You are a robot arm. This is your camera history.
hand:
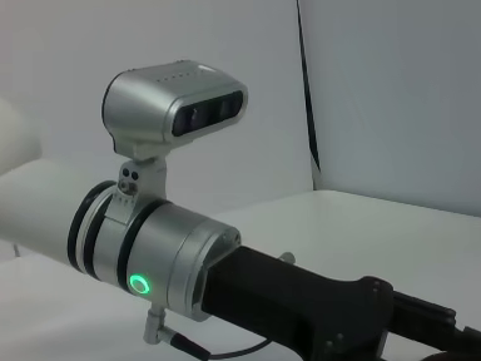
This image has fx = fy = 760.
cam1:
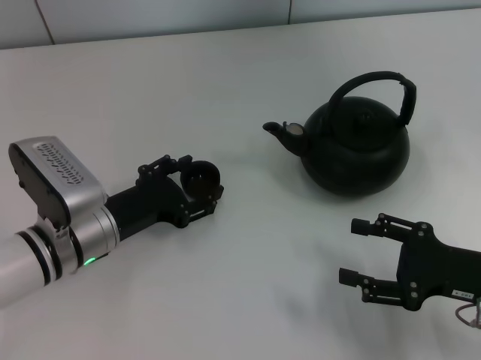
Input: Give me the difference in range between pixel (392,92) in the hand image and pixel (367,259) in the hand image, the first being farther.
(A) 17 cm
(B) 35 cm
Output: (A)
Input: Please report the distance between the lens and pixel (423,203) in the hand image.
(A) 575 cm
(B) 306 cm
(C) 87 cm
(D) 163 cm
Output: (C)
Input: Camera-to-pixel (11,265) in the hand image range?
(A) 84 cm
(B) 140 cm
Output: (A)
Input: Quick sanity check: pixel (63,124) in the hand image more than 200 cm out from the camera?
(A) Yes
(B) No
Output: (B)
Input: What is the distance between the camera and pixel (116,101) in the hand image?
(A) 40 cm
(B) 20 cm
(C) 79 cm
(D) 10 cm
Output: (A)
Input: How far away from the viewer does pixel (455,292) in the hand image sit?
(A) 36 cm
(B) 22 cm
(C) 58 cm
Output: (C)
